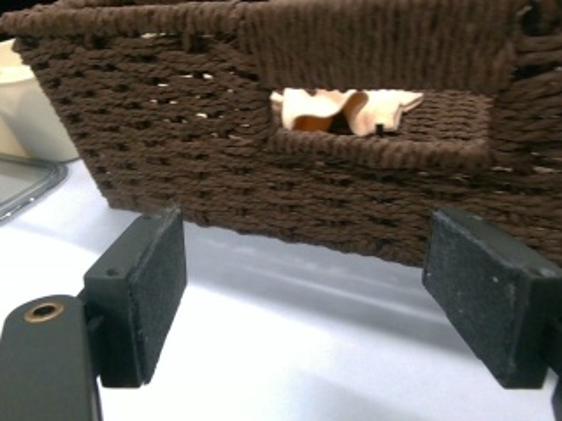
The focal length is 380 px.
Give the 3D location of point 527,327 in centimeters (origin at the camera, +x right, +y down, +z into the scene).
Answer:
(4.4, 2.1, 6.8)

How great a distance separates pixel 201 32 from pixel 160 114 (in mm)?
58

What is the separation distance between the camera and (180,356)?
15.4cm

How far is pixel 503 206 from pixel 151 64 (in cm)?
15.2

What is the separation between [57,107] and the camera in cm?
21.9

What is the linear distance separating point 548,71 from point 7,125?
384 mm

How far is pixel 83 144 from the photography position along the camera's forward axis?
9.13 inches

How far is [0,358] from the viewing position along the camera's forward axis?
5.6cm

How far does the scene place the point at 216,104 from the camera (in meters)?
0.163

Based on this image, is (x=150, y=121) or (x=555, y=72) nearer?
(x=555, y=72)

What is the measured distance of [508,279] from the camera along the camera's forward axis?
0.230 ft

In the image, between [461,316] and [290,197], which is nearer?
[461,316]

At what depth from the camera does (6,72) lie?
0.501 m

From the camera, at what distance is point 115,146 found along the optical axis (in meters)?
0.221

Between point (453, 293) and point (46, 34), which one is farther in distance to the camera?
point (46, 34)

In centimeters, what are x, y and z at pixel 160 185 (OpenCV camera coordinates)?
(-7.0, -1.5, 22.2)

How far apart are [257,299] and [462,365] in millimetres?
85
